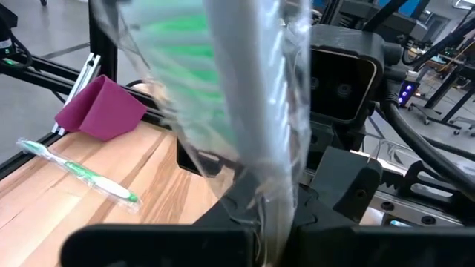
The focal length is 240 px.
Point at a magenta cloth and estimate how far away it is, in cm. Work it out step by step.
Position in the image: (102, 113)
Opposite edges: (86, 133), (122, 88)
Size in the image = sqrt((122 - 86)**2 + (133 - 88)**2) = 58 px
True size ~ 9.3 cm
Distance = focal length * true size / size in the image = 240 * 9.3 / 58 = 38.5 cm
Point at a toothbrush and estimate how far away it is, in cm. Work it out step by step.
Position in the image: (96, 181)
Opposite edges: (18, 140), (138, 203)
Size in the image = sqrt((138 - 18)**2 + (203 - 140)**2) = 136 px
True size ~ 19.3 cm
Distance = focal length * true size / size in the image = 240 * 19.3 / 136 = 34.1 cm
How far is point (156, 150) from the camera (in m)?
0.432
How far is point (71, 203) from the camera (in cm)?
30.8
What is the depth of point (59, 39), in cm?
245.9
